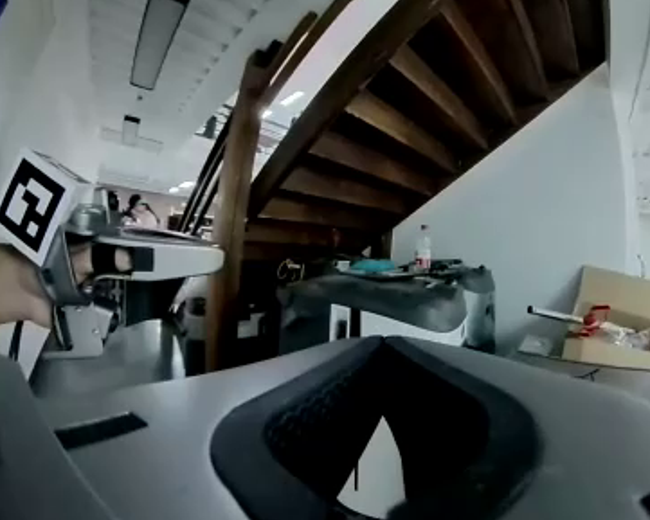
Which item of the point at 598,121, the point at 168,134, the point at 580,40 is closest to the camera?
the point at 580,40

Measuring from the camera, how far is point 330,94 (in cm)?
102.1

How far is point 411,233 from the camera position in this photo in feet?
7.02

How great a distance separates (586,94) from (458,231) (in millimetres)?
1388

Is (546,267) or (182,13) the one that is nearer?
(182,13)

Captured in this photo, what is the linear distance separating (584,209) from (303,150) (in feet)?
5.74

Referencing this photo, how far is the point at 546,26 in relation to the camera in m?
0.74

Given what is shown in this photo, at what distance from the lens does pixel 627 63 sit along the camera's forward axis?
67.3 cm

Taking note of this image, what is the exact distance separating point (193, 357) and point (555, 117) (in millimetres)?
2956

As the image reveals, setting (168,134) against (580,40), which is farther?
(168,134)

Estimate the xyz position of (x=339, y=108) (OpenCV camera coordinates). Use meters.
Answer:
(0.038, -0.612, 0.999)

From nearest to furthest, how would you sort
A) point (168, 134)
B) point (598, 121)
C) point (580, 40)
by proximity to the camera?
point (580, 40) → point (598, 121) → point (168, 134)

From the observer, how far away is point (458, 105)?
121.0cm

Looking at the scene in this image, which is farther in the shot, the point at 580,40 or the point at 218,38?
the point at 218,38

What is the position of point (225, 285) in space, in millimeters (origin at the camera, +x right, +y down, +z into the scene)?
(-551, 148, 1555)

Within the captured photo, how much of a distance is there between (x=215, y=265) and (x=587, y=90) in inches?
88.97

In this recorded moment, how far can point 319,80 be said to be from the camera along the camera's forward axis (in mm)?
1201

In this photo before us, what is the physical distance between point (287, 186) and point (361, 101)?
23.87 inches

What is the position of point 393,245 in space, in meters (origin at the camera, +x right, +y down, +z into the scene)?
(0.584, -0.114, 2.298)

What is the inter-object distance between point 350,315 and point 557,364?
70.7 centimetres

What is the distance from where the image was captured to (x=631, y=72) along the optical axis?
0.72 metres

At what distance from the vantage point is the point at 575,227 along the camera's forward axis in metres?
1.26

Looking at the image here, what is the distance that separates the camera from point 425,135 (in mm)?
1422
